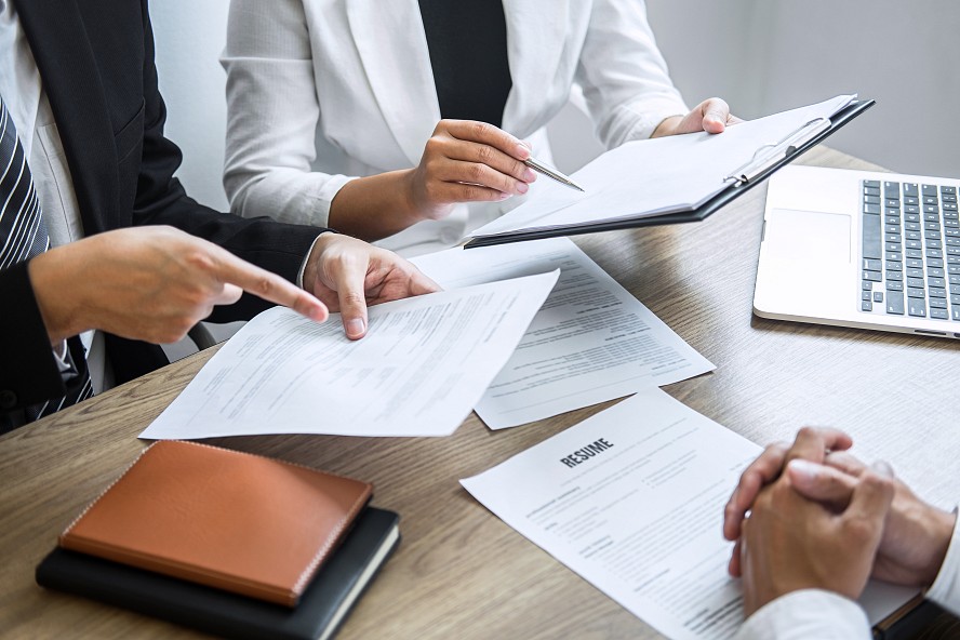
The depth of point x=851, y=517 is 75.1 centimetres.
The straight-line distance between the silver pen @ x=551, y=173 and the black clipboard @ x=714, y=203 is 17.9 centimetres.
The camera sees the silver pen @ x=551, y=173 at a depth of 105.0 centimetres.
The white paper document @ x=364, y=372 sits 87.1 centimetres from the camera.
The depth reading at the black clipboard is 90.7 centimetres.
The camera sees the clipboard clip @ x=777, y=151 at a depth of 96.9 centimetres.
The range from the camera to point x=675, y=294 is 102.6 centimetres.
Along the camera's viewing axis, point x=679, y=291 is 103.0 centimetres out.
